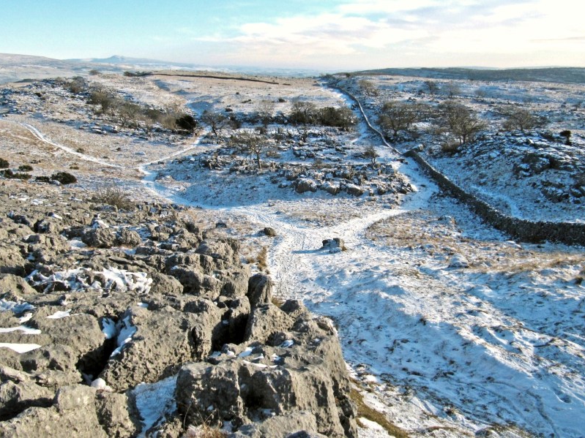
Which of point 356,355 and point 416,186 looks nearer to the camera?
point 356,355

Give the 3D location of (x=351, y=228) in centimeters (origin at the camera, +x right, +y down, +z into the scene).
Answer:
(364, 58, 2348)

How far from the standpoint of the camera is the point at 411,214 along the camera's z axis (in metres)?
25.5

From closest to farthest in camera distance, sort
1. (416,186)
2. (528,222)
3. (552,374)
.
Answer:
(552,374)
(528,222)
(416,186)

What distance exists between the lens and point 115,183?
103ft

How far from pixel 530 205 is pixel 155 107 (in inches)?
2186

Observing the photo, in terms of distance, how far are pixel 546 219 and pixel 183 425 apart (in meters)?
22.8

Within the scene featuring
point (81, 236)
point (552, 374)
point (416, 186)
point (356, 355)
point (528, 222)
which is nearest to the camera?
point (552, 374)

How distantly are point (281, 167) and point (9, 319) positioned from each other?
28.2m

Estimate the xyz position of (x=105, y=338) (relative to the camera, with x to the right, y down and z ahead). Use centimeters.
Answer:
(-354, 226, 738)

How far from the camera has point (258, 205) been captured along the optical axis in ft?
92.0

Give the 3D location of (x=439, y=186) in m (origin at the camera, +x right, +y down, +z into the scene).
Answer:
(12.12, -2.71, 31.36)

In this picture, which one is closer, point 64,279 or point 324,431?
point 324,431

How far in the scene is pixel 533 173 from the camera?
26.9 metres

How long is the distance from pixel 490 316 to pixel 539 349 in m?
2.01

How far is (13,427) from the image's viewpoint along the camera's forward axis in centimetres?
465

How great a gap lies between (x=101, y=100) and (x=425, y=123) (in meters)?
47.7

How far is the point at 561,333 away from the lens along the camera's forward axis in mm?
11055

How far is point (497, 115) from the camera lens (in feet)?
173

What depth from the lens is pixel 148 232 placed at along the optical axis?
691 inches

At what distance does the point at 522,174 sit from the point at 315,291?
20561 millimetres

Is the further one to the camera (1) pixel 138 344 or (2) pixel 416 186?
(2) pixel 416 186

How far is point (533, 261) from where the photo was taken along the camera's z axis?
16.5 meters
